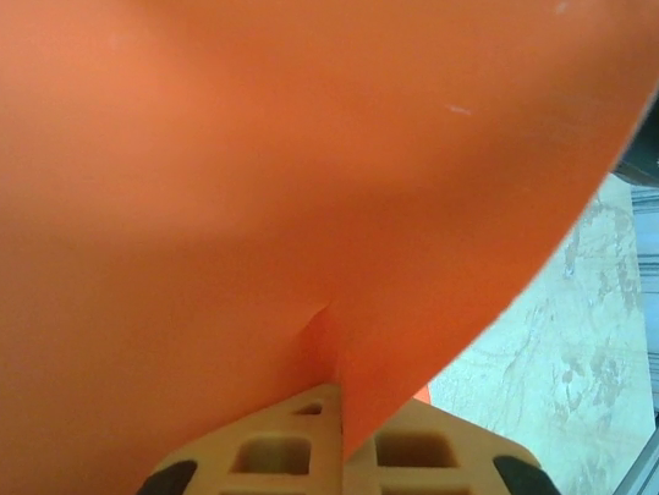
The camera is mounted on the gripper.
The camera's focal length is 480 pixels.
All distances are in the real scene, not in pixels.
Q: If I drew a straight line from pixel (342, 469) to pixel (527, 466), how long would it be?
A: 0.9 inches
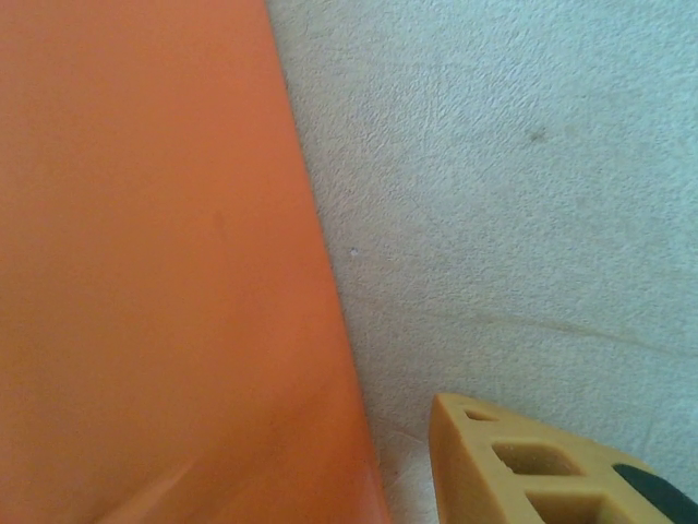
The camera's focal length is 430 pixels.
Q: If I drew a straight line from pixel (362, 341) to pixel (366, 124), how long would it be?
A: 1.8 inches
